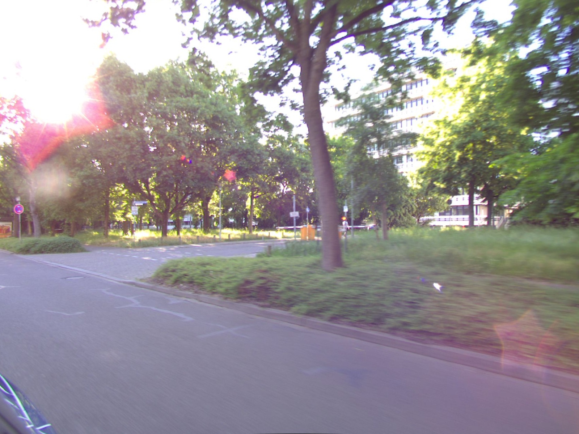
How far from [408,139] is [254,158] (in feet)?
48.8

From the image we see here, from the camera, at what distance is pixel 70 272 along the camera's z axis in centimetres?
1306

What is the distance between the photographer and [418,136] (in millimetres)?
13594

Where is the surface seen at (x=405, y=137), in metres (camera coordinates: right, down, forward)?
(4.38, -2.90, 13.45)

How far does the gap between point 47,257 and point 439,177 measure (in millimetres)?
22961

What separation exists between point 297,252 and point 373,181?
13.7ft

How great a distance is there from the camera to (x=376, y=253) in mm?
12813

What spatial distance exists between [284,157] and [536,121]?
22.6 meters

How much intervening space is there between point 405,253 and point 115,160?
782 inches

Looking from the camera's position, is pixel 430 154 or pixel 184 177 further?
pixel 184 177

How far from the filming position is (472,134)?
19.1 meters

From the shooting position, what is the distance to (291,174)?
31403mm

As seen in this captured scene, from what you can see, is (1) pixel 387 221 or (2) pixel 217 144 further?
(2) pixel 217 144

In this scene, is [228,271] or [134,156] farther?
[134,156]

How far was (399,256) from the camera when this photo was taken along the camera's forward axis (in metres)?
11.5

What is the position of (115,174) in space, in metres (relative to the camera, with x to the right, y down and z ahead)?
(-11.77, -2.81, 24.85)

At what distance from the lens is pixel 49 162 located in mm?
26005

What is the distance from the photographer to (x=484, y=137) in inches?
762

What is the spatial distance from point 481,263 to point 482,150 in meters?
14.7

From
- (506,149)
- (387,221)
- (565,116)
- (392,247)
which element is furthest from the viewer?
(506,149)

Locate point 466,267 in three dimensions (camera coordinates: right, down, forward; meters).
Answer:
(4.76, 1.31, 9.54)

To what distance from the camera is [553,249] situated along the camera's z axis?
10.5 m

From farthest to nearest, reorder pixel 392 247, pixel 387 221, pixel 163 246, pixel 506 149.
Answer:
pixel 163 246, pixel 506 149, pixel 387 221, pixel 392 247
